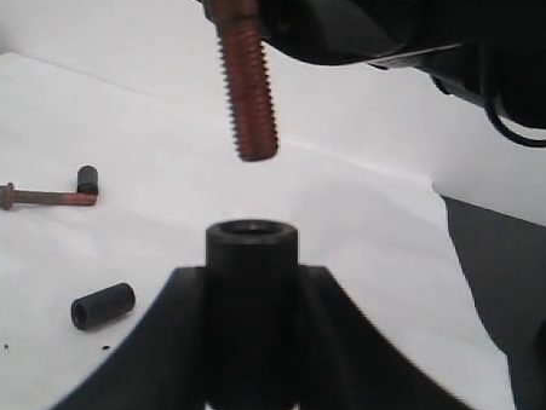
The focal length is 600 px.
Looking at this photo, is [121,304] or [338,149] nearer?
[121,304]

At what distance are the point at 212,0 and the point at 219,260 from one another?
5.3 centimetres

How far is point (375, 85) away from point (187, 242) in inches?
15.46

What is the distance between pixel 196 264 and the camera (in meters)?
0.440

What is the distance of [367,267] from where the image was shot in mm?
513

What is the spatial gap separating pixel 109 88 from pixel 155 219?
377 mm

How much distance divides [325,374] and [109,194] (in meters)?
0.443

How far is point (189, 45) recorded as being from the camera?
775 mm

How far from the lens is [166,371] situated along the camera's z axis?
8.1cm

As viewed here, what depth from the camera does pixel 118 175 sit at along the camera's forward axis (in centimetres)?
54.6

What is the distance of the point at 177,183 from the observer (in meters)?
0.566

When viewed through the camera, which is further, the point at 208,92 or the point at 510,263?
the point at 208,92

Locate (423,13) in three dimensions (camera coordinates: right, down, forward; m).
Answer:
(0.044, -0.055, 0.172)

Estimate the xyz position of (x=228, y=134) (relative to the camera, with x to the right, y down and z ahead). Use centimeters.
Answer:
(-5.7, -8.9, 75.3)

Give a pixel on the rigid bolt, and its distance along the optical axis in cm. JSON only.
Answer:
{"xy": [239, 63], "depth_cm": 12.0}

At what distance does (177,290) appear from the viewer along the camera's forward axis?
0.104 metres

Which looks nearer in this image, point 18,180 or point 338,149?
point 18,180

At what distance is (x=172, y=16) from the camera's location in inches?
30.07
